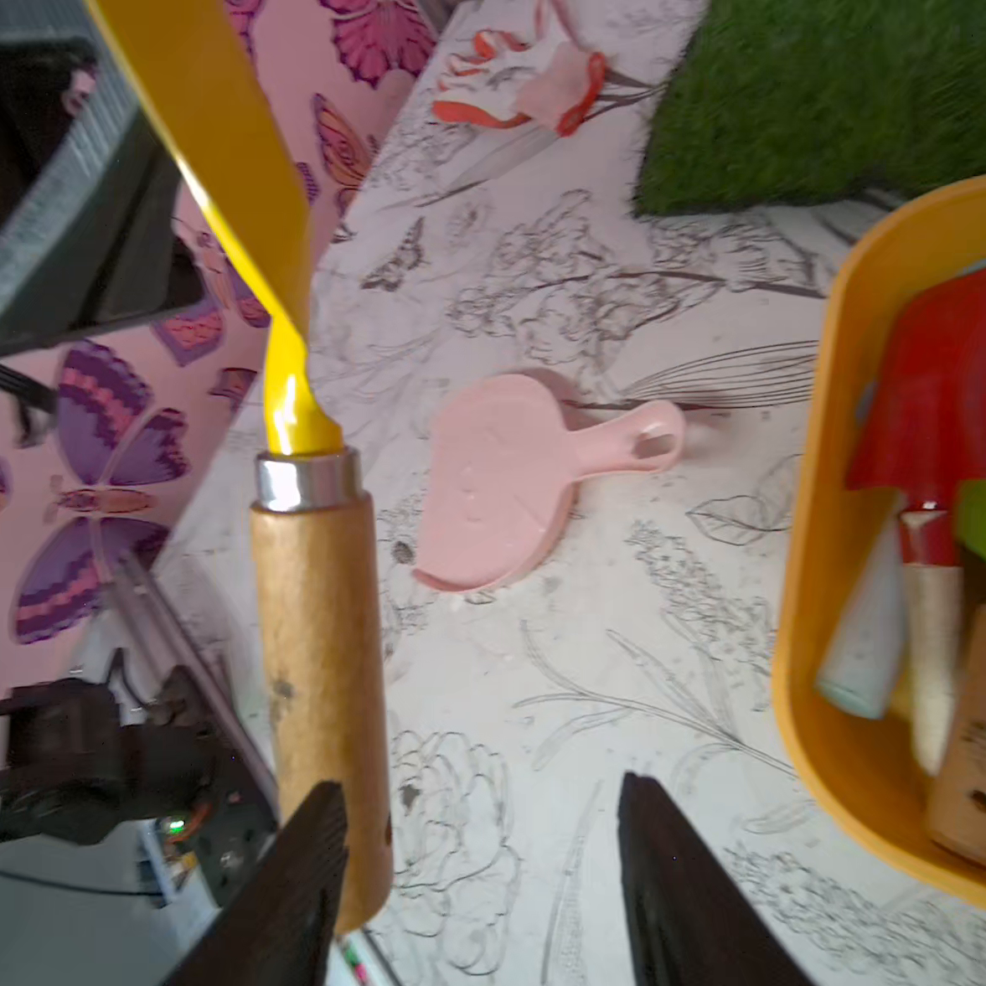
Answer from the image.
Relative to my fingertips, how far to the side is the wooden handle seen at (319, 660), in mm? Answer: left by 30
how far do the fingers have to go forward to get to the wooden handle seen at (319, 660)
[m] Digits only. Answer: 0.015
